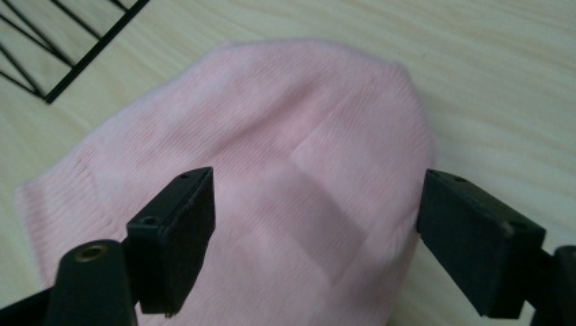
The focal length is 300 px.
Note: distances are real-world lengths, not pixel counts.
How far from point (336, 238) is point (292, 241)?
2.0cm

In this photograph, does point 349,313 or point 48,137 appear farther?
point 48,137

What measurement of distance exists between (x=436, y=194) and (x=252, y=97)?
0.303 ft

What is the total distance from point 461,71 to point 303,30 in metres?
0.098

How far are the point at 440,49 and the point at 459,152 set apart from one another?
0.062 metres

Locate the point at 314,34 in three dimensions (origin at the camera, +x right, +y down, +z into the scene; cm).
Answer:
(1.7, -8.3, 19.1)

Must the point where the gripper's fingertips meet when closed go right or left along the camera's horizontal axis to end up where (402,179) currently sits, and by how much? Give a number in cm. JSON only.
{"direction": "right", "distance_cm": 4.2}

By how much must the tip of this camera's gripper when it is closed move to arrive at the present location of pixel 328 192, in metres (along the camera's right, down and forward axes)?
(0.010, 0.007, 0.027)

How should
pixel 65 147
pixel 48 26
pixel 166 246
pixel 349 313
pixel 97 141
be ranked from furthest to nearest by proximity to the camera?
pixel 48 26, pixel 65 147, pixel 97 141, pixel 349 313, pixel 166 246

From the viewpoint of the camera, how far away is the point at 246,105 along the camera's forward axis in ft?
0.472

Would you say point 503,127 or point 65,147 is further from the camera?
point 65,147

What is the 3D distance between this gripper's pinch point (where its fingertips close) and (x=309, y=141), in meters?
0.038

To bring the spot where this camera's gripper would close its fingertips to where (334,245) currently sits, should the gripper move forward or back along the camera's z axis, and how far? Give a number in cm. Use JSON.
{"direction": "forward", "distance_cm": 2.1}

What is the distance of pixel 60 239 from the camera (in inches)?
6.60

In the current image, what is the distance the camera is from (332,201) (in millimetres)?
138

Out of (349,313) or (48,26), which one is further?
(48,26)

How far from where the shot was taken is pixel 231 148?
152 mm

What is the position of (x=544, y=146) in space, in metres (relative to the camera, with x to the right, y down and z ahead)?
(0.123, -0.008, 0.141)

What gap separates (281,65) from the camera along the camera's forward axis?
14.1 centimetres

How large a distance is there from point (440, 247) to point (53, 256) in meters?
0.198

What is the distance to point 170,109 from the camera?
15.4cm

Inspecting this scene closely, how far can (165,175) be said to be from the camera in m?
0.157

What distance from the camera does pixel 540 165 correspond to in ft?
0.455

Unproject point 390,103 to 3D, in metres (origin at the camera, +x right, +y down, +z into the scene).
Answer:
(0.048, -0.028, 0.138)

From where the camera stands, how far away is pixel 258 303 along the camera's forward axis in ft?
0.444

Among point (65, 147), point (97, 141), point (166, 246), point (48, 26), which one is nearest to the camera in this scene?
point (166, 246)

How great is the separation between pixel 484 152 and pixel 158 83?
0.680 ft
